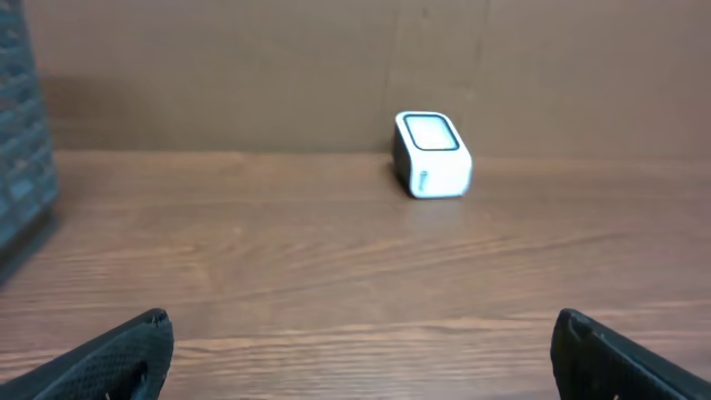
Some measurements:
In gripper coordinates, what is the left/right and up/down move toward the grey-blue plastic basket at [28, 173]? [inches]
11.7 in left / 1.9 in down
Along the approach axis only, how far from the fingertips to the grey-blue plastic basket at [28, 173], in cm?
approximately 23.0 cm
